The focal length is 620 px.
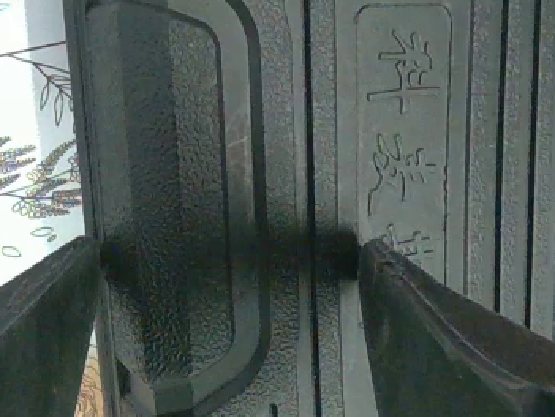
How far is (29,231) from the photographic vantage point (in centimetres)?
17.4

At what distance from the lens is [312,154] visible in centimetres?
13.7

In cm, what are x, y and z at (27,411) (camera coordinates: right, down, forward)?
(-4.0, 3.3, 9.8)

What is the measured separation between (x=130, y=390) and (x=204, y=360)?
22 mm

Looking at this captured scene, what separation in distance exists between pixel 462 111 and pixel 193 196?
0.075m

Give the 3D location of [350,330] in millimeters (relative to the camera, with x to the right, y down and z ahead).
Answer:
(17, 30, 153)

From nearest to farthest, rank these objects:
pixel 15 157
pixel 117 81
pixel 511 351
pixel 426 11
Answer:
1. pixel 511 351
2. pixel 117 81
3. pixel 426 11
4. pixel 15 157

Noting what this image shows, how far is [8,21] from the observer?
0.528ft

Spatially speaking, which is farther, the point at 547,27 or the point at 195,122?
the point at 547,27

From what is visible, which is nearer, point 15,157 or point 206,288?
point 206,288

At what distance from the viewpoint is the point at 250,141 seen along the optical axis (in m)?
0.128

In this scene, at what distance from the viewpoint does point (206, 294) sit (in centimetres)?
13.1

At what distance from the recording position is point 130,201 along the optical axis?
0.407ft

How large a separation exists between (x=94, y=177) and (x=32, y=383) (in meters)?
0.053

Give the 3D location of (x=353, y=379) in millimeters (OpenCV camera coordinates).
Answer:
(19, 42, 156)

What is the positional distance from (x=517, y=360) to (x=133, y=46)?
0.281 feet

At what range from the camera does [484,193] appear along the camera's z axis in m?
0.166

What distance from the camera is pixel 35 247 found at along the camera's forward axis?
17.6 centimetres

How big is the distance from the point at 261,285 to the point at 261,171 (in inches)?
1.00

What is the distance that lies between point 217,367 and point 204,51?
6.8 cm

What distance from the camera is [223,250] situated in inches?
5.15

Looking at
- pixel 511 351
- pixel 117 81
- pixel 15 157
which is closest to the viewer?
pixel 511 351

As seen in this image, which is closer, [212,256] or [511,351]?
[511,351]
